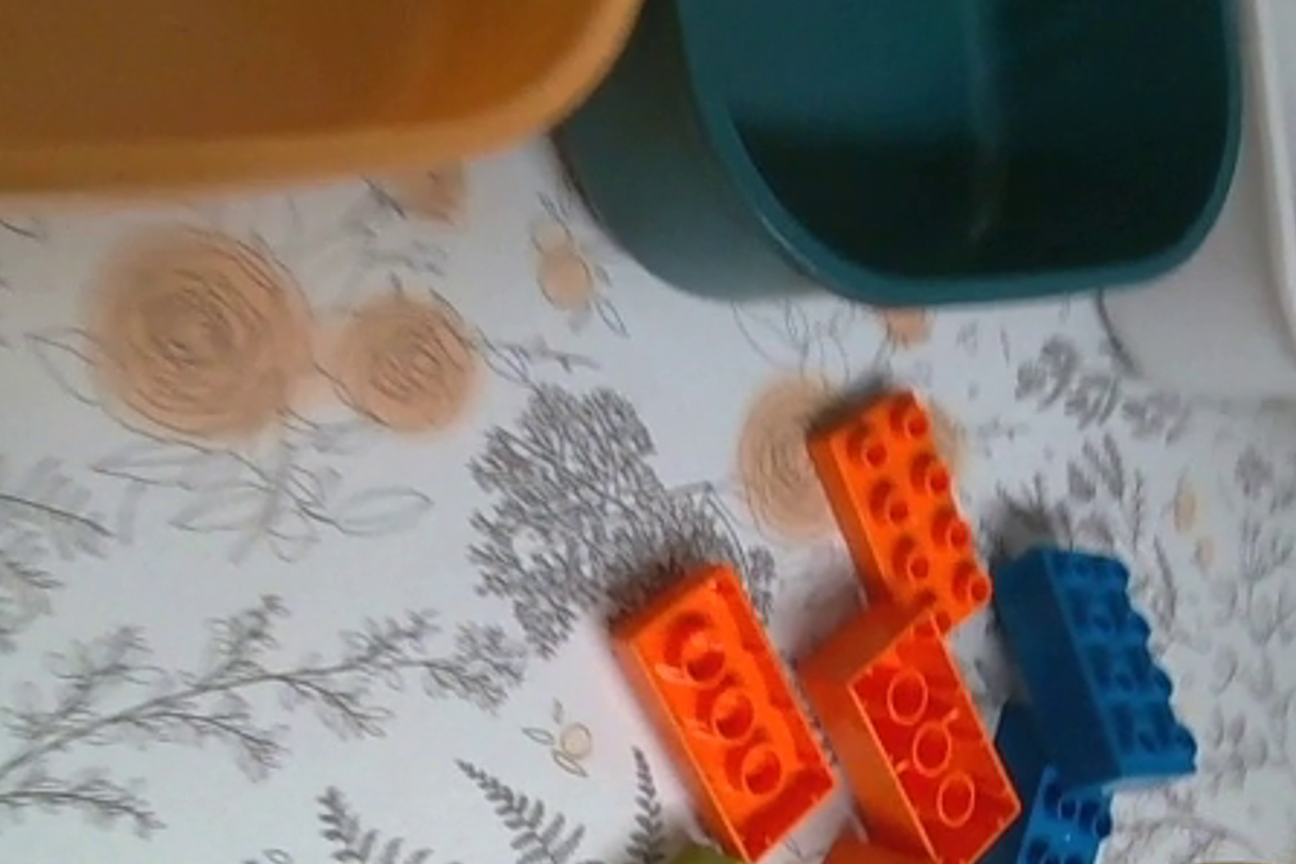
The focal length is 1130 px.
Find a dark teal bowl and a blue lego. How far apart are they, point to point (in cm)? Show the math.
Dark teal bowl: pixel (929, 71), depth ≈ 30.3 cm
Blue lego: pixel (1077, 636), depth ≈ 29.4 cm
Gap in the image plane ≈ 15.6 cm
Depth gap = 30.3 - 29.4 = 0.9 cm
Distance = sqrt(gap in the image plane^2 + depth gap^2) = sqrt(15.6^2 + 0.9^2) = 15.6 cm
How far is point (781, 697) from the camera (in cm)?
26.7
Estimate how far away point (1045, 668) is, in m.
0.300
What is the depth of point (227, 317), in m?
0.214
